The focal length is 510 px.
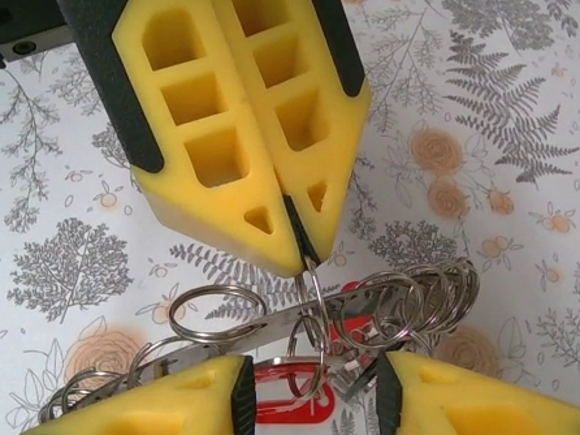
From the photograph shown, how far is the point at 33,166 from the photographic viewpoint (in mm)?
314

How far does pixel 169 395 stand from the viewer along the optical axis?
0.077m

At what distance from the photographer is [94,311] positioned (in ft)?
0.909

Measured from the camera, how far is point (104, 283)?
0.285m

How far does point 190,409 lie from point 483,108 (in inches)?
14.66

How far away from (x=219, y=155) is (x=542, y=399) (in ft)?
0.232

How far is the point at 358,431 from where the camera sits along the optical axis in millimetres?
265

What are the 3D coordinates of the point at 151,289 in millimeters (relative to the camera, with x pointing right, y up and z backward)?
(-76, -39, -287)

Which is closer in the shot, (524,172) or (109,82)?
(109,82)

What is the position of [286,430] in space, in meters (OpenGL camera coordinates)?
(-0.001, -0.106, -0.262)

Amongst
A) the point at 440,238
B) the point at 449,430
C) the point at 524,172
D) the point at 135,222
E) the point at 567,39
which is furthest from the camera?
the point at 567,39

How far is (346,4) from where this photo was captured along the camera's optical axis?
42.7 cm

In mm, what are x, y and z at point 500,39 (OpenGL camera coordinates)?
(186, 157, -432)

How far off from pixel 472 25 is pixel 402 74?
4.09 inches

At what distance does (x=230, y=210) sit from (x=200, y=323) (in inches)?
7.71

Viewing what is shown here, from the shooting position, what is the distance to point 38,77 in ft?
1.136

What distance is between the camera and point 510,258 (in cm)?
32.7

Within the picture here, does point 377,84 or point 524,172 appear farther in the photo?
point 377,84

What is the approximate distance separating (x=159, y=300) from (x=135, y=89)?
20.9 centimetres

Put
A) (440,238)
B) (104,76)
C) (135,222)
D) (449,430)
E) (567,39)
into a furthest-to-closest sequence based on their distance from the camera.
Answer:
(567,39), (440,238), (135,222), (104,76), (449,430)

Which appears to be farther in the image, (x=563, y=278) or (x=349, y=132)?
(x=563, y=278)

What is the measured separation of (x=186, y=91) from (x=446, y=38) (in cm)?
38.5

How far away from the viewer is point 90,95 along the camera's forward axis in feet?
1.130
